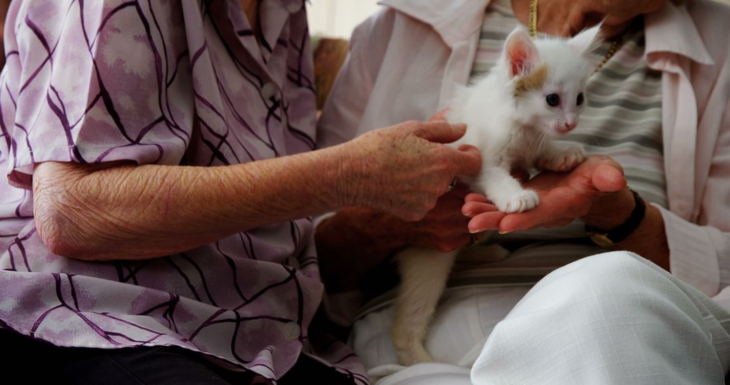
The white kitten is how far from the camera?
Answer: 73.7 cm
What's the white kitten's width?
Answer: 9.7 cm
